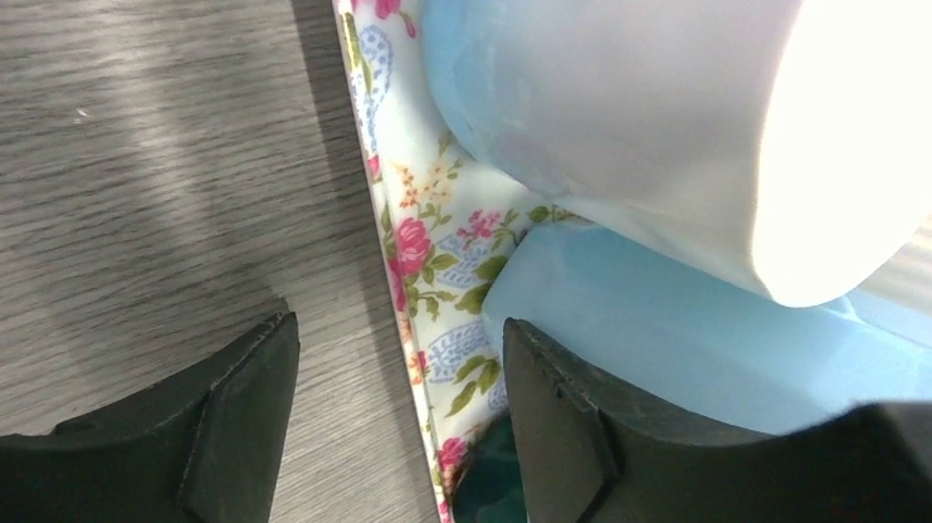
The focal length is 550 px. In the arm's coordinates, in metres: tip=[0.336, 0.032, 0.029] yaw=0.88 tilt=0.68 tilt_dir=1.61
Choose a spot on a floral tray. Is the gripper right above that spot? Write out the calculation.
Floral tray: pixel (457, 213)
Where the gripper would land: (368, 298)
Offset right in the picture ≈ 0.029 m
Offset up in the picture ≈ 0.023 m
Picture right, in the arm's axes = (cos(yaw), sin(yaw)) = (cos(0.88), sin(0.88)) = (0.637, 0.771)
Picture up, in the arm's axes = (-sin(yaw), cos(yaw)) = (-0.771, 0.637)
Move = offset right × picture right + offset up × picture up = 0.029 × (0.637, 0.771) + 0.023 × (-0.771, 0.637) = (0.001, 0.037) m
New position = tip + move = (0.336, 0.032) + (0.001, 0.037) = (0.337, 0.069) m
Distance to move = √(0.001² + 0.037²) = 0.037 m
Lined up (within 0.02 m)? 0.037 ≥ 0.02, so no
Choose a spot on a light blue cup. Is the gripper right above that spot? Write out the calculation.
Light blue cup: pixel (769, 365)
Where the gripper would land: (368, 298)
Offset right in the picture ≈ 0.045 m
Offset up in the picture ≈ 0.015 m, after correcting for the viewing angle (in raw pixels, the point is below the landing spot)
Picture right, in the arm's axes = (cos(yaw), sin(yaw)) = (cos(0.88), sin(0.88)) = (0.637, 0.771)
Picture up, in the arm's axes = (-sin(yaw), cos(yaw)) = (-0.771, 0.637)
Move = offset right × picture right + offset up × picture up = 0.045 × (0.637, 0.771) + 0.015 × (-0.771, 0.637) = (0.017, 0.044) m
New position = tip + move = (0.336, 0.032) + (0.017, 0.044) = (0.353, 0.076) m
Distance to move = √(0.017² + 0.044²) = 0.047 m
Lined up (within 0.02 m)? 0.047 ≥ 0.02, so no
